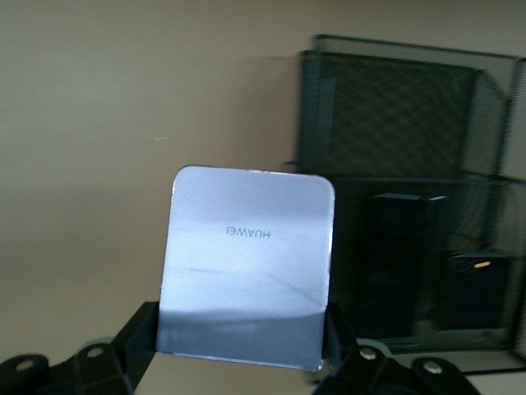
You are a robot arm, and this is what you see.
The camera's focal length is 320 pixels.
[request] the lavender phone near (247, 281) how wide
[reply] 7.4 cm
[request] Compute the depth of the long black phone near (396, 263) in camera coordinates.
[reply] 30.8 cm
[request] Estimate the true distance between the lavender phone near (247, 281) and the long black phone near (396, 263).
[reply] 21.6 cm
